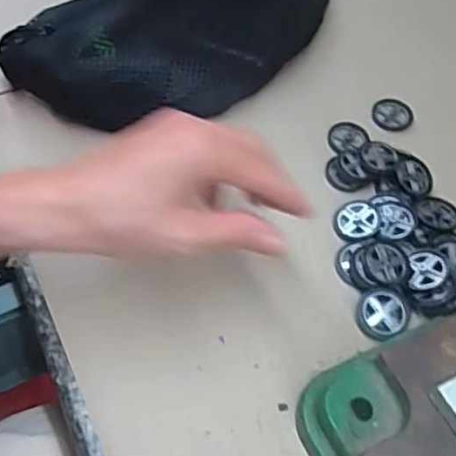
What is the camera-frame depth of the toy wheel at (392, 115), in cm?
44.8
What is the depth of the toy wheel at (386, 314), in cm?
34.9
